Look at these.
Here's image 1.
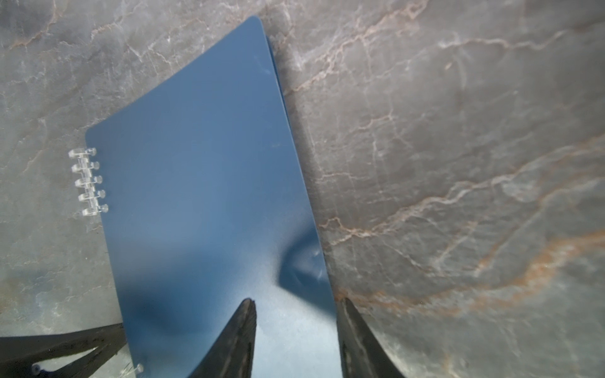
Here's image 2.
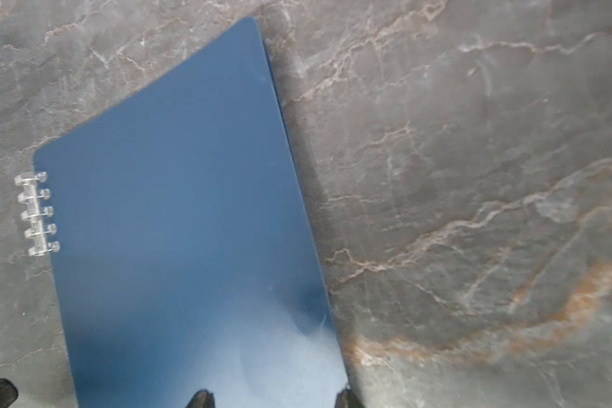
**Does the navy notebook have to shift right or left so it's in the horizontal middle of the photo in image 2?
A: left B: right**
B

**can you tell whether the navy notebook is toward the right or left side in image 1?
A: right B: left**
B

